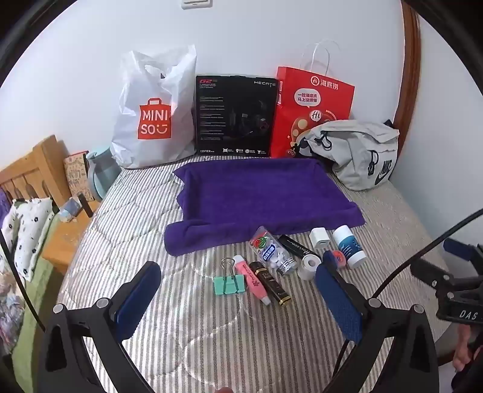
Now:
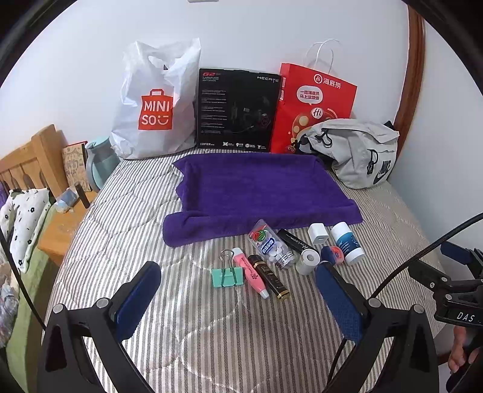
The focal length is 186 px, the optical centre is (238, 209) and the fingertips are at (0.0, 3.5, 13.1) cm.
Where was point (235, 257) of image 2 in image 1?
[236, 264]
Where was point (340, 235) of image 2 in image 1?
[342, 238]
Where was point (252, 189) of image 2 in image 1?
[252, 196]
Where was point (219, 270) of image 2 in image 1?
[221, 277]
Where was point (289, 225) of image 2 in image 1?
[290, 230]
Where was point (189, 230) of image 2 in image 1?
[190, 238]
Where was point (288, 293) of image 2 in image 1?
[290, 299]
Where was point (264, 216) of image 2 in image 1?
[265, 222]
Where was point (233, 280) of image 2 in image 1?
[235, 288]
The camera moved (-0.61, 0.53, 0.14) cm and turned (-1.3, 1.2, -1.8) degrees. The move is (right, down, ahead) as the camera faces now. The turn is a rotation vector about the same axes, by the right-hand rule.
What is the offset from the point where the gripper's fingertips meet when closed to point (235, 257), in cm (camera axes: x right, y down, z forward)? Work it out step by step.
In image 1: (236, 264)
Lens distortion: small
With the camera's turn undone = (236, 264) rotated by (1.3, -1.2, 1.8) degrees = (230, 259)
Shift in x = 230 - 235 = -5 px, too small to triangulate
Depth by eye: about 26.4 cm
Right of the camera = (x - centre x) * depth / focal length = (235 - 238) * 26.4 / 186 = -0.4 cm
Down from the camera = (y - centre y) * depth / focal length = (257 - 209) * 26.4 / 186 = 6.8 cm
Offset = (right, down, depth) - fingertips = (-0.4, 6.8, 26.4) - (0.0, 3.5, 13.1) = (-0.4, 3.3, 13.3) cm
Between the fingers? no
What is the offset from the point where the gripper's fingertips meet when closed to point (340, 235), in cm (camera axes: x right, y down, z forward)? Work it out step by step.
In image 1: (342, 238)
Lens distortion: too large to triangulate
Depth by eye: about 28.8 cm
Right of the camera: about 17.9 cm
Down from the camera: about 4.4 cm
Offset = (right, down, depth) - fingertips = (17.9, 4.4, 28.8) - (0.0, 3.5, 13.1) = (17.9, 0.9, 15.7) cm
Between the fingers? no
